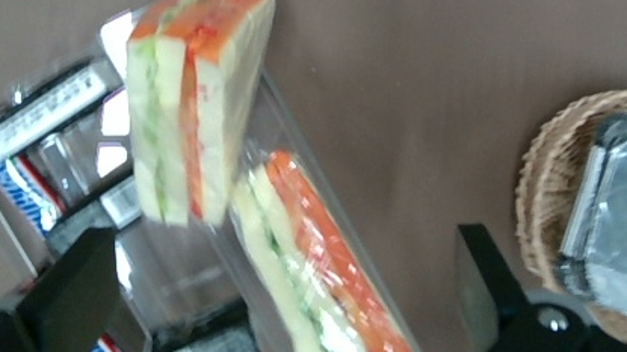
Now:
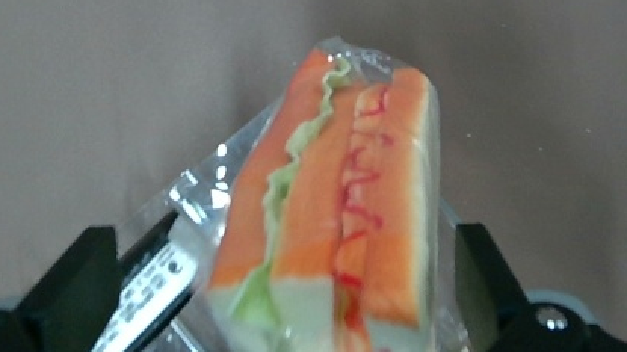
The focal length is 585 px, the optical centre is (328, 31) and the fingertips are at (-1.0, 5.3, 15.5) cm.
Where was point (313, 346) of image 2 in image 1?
[169, 82]
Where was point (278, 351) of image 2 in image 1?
[151, 85]
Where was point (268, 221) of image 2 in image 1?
[161, 30]
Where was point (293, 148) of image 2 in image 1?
[181, 3]
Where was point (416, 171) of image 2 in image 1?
[245, 27]
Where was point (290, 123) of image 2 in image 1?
out of view
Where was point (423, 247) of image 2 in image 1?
[233, 46]
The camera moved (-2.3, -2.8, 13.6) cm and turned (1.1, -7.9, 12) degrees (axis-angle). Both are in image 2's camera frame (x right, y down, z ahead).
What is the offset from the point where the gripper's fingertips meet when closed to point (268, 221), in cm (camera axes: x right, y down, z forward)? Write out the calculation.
Same point in image 1: (161, 30)
Lens distortion: small
Without the rotation = (161, 30) rotated by (-1.1, 7.9, -12) degrees = (249, 67)
Shift in y = 67 - 221 = -154 px
Pixels from centre = 67 - 31 = 36 px
Depth = (focal length · move down - pixels from centre · move ahead) / shift = (585 · (-2.8) - 36 · 13.6) / (-154) = (-1638 - 489.6) / (-154) = -2127.6 / (-154) = 13.8 cm
Right of the camera = (x - centre x) · depth / focal length = (268 - 328) · 13.8 / 585 = -1.4 cm
Down from the camera = (y - centre y) · depth / focal length = (221 - 31) · 13.8 / 585 = 4.5 cm
From the fingertips = (right, down, depth) - fingertips = (-1.4, 4.5, 13.8) - (-1.0, 5.3, 15.5) = (-0.4, -0.8, -1.7) cm
Between the fingers? maybe
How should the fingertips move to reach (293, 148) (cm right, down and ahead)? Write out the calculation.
Same point in image 1: (181, 3)
Lens distortion: small
Without the rotation = (181, 3) rotated by (-1.1, 7.9, -12) degrees = (262, 37)
Shift in y = 37 - 148 = -111 px
Pixels from centre = 37 - 31 = 6 px
Depth = (focal length · move down - pixels from centre · move ahead) / shift = (585 · (-2.8) - 6 · 13.6) / (-111) = (-1638 - 81.6) / (-111) = -1719.6 / (-111) = 15.5 cm
Right of the camera = (x - centre x) · depth / focal length = (293 - 328) · 15.5 / 585 = -0.9 cm
Down from the camera = (y - centre y) · depth / focal length = (148 - 31) · 15.5 / 585 = 3.1 cm
From the fingertips = (right, down, depth) - fingertips = (-0.9, 3.1, 15.5) - (-1.0, 5.3, 15.5) = (0.1, -2.2, 0.0) cm
Between the fingers? no
